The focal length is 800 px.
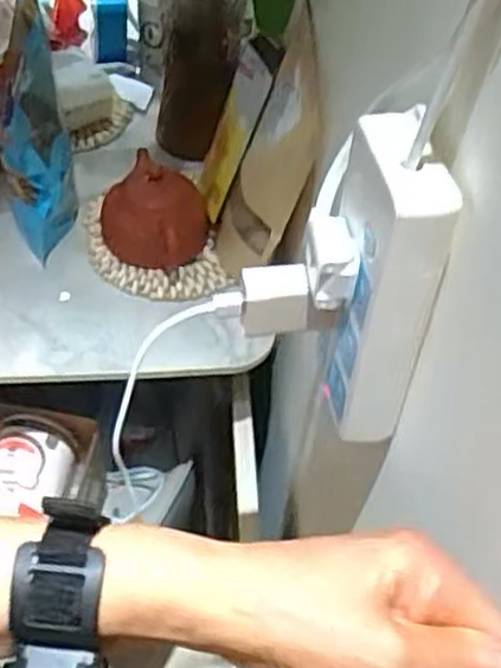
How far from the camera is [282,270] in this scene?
0.462 metres

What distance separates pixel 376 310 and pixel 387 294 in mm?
15

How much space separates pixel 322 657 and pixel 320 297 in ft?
0.593

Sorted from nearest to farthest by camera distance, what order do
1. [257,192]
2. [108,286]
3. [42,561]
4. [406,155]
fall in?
1. [42,561]
2. [406,155]
3. [257,192]
4. [108,286]

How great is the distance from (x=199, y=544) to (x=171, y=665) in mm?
1046

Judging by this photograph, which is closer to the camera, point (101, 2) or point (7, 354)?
point (7, 354)

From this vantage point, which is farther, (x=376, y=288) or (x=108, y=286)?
(x=108, y=286)

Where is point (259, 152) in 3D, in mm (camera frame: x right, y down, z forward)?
(9, -166, 721)

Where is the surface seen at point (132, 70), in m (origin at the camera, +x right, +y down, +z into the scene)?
(-0.150, -0.339, 0.987)

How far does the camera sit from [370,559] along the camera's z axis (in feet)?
1.099

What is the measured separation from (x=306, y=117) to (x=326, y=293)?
0.269 meters

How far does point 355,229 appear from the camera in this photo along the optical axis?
1.381ft

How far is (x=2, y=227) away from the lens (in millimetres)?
842

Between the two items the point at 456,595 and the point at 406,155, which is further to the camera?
the point at 406,155

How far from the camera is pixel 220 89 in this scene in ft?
3.022

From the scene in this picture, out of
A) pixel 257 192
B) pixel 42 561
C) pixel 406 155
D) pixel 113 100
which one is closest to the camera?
pixel 42 561

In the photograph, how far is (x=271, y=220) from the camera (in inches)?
28.97

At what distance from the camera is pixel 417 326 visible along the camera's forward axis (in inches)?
16.70

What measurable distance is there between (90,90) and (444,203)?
2.174ft

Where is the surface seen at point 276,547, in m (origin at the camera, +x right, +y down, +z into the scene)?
(0.009, 0.084, 0.343)

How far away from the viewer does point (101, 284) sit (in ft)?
2.663

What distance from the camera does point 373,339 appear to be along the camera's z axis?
1.429 ft

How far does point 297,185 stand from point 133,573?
1.427 ft
